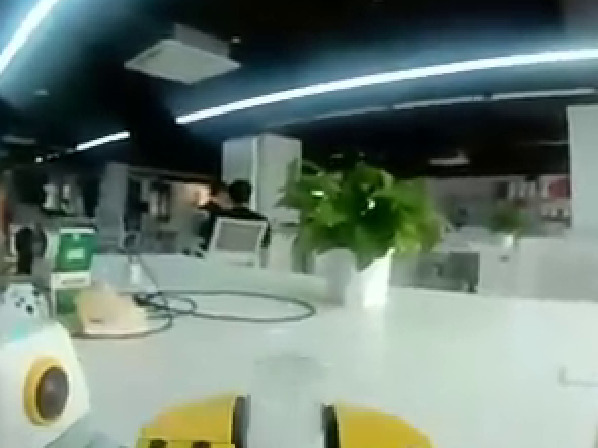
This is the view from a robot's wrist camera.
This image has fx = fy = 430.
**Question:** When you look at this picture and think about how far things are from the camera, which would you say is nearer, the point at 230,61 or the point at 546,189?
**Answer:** the point at 230,61

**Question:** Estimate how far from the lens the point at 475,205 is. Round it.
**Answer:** 16 ft

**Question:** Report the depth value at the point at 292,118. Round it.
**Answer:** 17 ft

